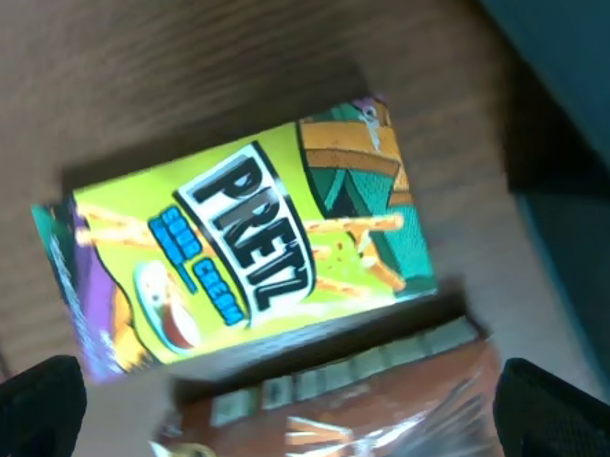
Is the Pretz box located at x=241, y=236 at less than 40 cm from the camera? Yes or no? Yes
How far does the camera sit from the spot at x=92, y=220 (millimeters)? 176 mm
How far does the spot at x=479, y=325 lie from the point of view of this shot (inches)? 7.5 in
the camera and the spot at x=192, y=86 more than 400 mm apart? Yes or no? No
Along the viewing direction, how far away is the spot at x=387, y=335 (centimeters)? 20.4 cm
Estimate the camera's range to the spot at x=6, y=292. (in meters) 0.210 m
